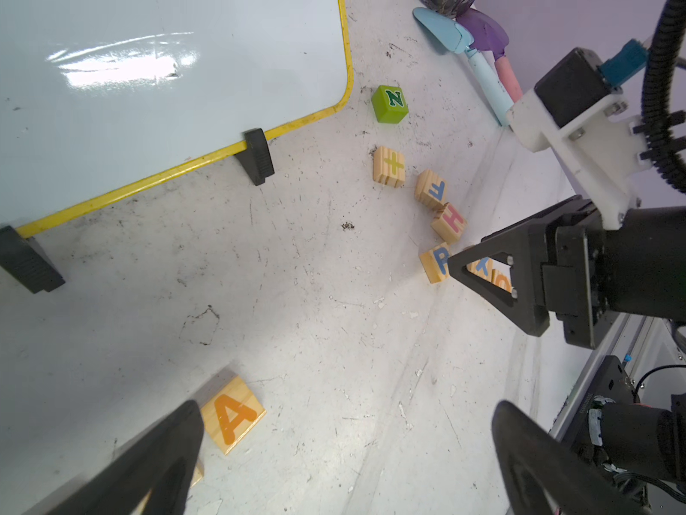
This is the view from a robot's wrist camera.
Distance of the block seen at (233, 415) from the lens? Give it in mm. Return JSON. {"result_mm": 178}
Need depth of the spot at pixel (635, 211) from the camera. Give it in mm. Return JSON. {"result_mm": 154}
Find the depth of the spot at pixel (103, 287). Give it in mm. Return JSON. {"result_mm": 179}
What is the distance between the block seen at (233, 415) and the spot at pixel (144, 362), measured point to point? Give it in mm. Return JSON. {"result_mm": 62}
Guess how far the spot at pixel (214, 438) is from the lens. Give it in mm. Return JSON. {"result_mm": 172}
